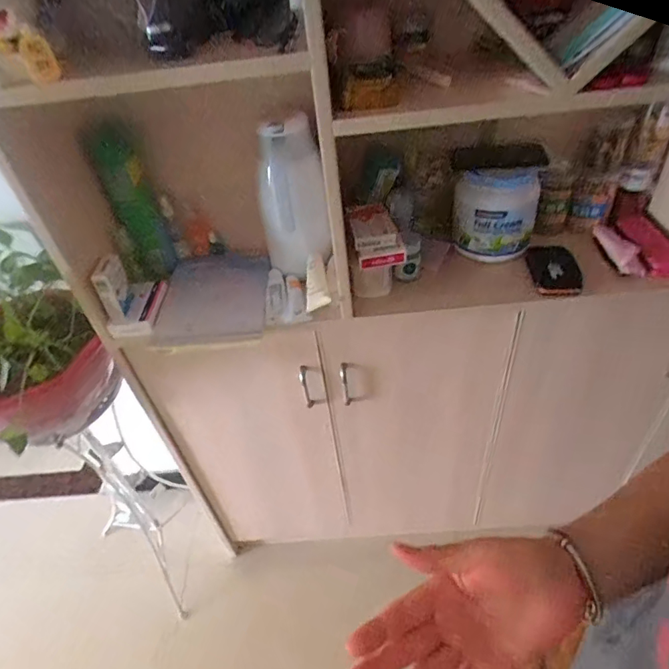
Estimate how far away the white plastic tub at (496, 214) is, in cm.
84.1
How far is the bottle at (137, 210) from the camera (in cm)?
83.7
